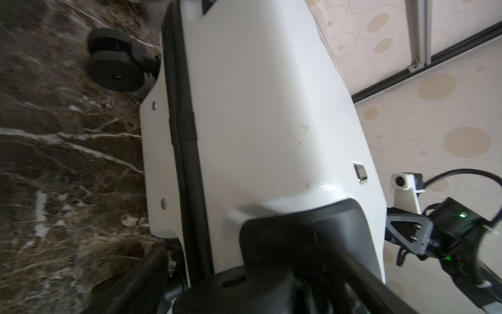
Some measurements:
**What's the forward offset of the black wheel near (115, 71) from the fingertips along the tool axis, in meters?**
0.155

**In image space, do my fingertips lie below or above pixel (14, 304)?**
above

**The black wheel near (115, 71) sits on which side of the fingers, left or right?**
left

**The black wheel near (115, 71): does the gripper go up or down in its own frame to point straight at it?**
up

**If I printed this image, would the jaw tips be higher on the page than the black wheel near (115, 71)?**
no

